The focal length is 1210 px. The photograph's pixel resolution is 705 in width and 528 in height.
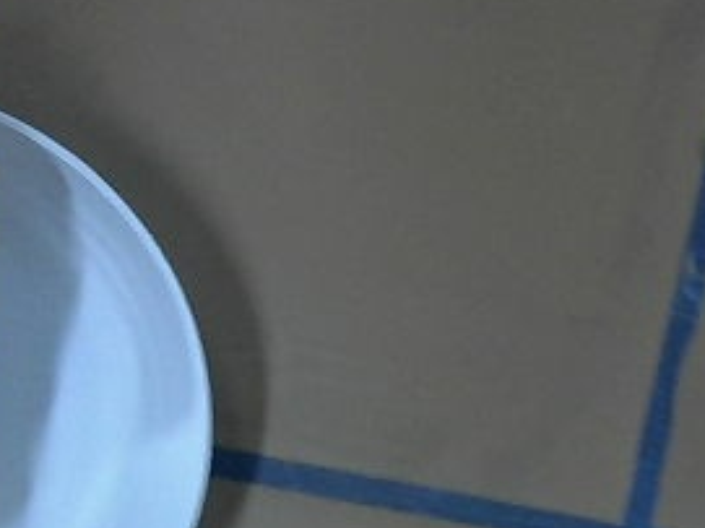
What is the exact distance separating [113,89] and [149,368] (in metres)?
0.086

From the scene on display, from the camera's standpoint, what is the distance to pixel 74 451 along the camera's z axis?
0.384 meters

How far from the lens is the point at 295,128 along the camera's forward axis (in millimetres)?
387

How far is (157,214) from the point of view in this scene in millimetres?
387

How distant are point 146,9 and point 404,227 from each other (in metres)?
0.103

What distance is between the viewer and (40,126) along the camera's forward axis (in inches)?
15.25

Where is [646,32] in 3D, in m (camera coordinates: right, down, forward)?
(0.093, -0.073, 0.386)

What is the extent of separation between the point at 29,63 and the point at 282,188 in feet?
0.279

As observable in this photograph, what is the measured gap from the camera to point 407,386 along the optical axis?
0.386 meters

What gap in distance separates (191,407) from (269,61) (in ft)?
0.360

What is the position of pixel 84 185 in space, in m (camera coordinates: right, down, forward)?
(-0.078, -0.022, 0.367)

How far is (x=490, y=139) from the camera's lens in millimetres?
386

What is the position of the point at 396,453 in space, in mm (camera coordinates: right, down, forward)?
(14, 61, 386)

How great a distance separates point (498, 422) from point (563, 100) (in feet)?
0.342

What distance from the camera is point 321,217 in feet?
1.268

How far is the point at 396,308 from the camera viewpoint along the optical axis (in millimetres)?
386

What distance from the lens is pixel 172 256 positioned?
1.269 feet

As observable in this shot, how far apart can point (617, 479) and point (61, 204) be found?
195 mm
